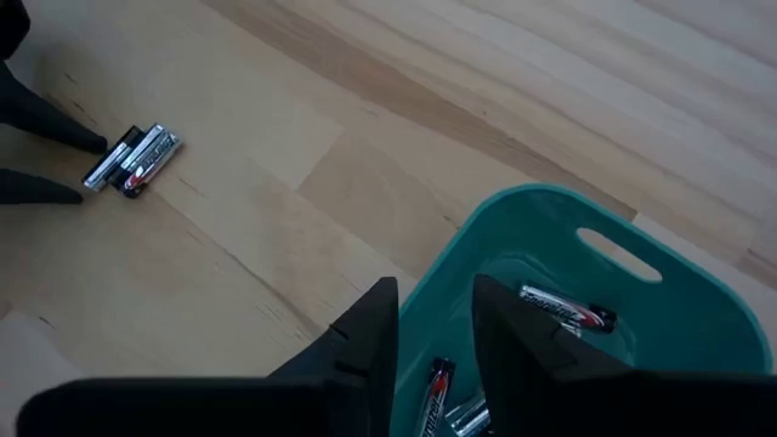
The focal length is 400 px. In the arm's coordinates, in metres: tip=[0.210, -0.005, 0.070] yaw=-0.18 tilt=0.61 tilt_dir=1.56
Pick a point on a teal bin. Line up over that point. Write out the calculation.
Teal bin: at (688, 329)
Going straight down, the gripper lands at: (432, 295)
Gap right in the picture: about 0.094 m
Gap up in the picture: about -0.012 m
Picture right, in the arm's axes = (cos(yaw), sin(yaw)) = (cos(-0.18), sin(-0.18)) = (0.984, -0.179)
Picture up, in the arm's axes = (-sin(yaw), cos(yaw)) = (0.179, 0.984)
Move = gap right * picture right + gap up * picture up = 0.094 * (0.984, -0.179) + (-0.012) * (0.179, 0.984) = (0.090, -0.029) m
Goal = tip + move = (0.210, -0.005) + (0.090, -0.029) = (0.300, -0.034) m
Length of the move = sqrt(0.090^2 + (-0.029)^2) = 0.095 m
Lined up already (within 0.02 m)? 0.095 >= 0.02, so no
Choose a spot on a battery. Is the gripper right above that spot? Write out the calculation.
Battery: at (95, 180)
Going straight down, the gripper lands at: (432, 295)
Gap right in the picture: about -0.191 m
Gap up in the picture: about 0.067 m
Picture right, in the arm's axes = (cos(yaw), sin(yaw)) = (cos(-0.18), sin(-0.18)) = (0.984, -0.179)
Picture up, in the arm's axes = (-sin(yaw), cos(yaw)) = (0.179, 0.984)
Move = gap right * picture right + gap up * picture up = -0.191 * (0.984, -0.179) + 0.067 * (0.179, 0.984) = (-0.176, 0.100) m
Goal = tip + move = (0.210, -0.005) + (-0.176, 0.100) = (0.034, 0.095) m
Length of the move = sqrt((-0.176)^2 + 0.100^2) = 0.202 m
Lined up (within 0.02 m)? 0.202 >= 0.02, so no
